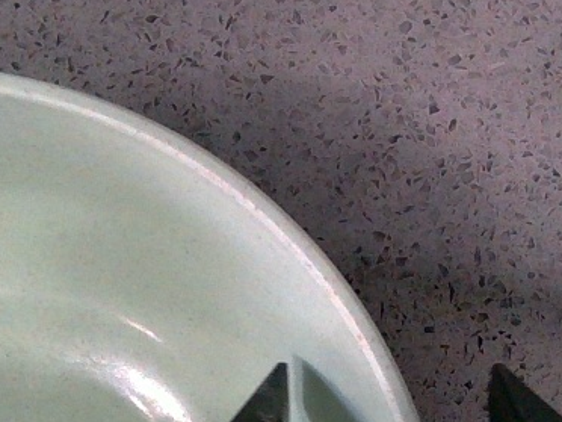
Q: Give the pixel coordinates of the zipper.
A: Not visible
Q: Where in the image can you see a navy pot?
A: Navy pot not found
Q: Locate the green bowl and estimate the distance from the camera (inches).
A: (38,374), 4.7 inches
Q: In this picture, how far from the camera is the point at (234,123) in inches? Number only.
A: 5.4
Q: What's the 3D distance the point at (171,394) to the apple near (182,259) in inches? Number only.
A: Not in this picture
